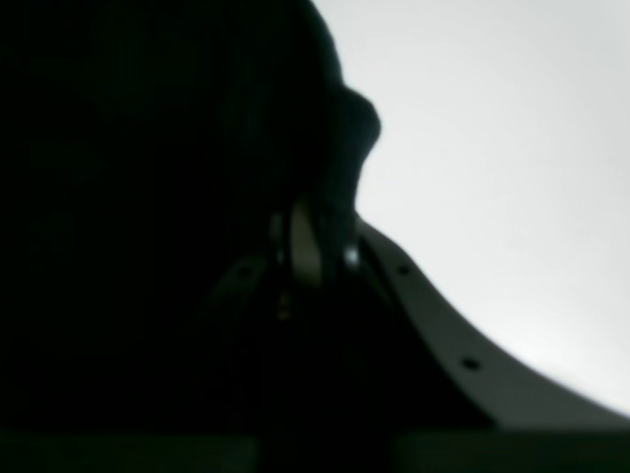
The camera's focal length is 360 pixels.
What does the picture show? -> A very dark, blurry close-up of something mostly black, with a plain pale area on the right.
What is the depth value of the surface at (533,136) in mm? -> Estimated at 135 mm.
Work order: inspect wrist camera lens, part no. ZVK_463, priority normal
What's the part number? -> ZVK_463
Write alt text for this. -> Blurry dark shape against a bright, whitish background.
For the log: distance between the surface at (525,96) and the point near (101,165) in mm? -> Straight line: 164 mm.
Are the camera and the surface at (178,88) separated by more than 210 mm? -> no
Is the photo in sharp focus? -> No, it's very blurry.
